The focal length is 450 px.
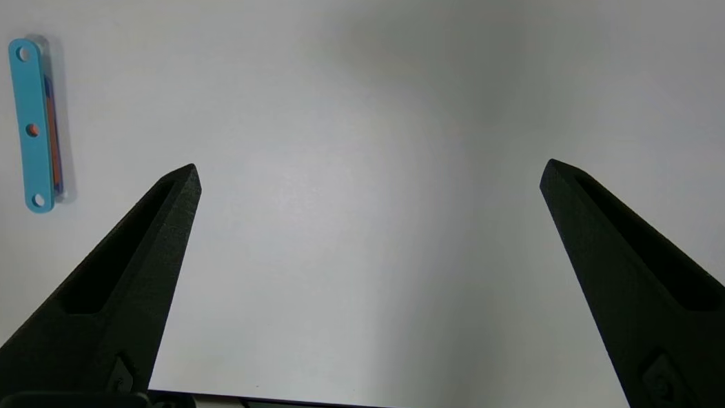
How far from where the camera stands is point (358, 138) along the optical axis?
0.994 feet

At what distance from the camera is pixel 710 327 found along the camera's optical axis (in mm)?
77

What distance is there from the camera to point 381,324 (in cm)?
33.9

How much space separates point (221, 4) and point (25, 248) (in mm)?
237

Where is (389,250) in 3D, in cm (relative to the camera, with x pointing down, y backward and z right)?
(3.3, -32.3, 1.9)

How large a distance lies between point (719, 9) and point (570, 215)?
265 millimetres

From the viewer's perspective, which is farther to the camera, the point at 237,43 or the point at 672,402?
the point at 237,43

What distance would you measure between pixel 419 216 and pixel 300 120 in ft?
0.344

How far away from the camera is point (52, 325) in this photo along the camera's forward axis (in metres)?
0.071

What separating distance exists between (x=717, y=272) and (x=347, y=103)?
11.16 inches

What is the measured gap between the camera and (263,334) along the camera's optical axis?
1.121ft

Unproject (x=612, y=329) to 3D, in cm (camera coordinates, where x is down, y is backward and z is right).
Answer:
(2.7, -9.8, 5.3)

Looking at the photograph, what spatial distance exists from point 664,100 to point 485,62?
11.8cm

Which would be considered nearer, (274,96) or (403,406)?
(274,96)

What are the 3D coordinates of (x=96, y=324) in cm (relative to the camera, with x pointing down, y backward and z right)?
(2.0, -7.2, -4.4)

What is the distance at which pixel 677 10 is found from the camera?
0.283 meters

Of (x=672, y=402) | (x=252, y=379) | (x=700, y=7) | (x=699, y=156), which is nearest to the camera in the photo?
(x=672, y=402)

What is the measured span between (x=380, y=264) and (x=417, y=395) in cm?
11.5

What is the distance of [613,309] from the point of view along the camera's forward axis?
0.320ft

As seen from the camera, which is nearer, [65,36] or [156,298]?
[156,298]

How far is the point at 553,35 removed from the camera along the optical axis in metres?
0.286

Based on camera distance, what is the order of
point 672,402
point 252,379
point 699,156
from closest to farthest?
point 672,402 < point 699,156 < point 252,379

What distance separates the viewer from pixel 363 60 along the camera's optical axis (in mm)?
290
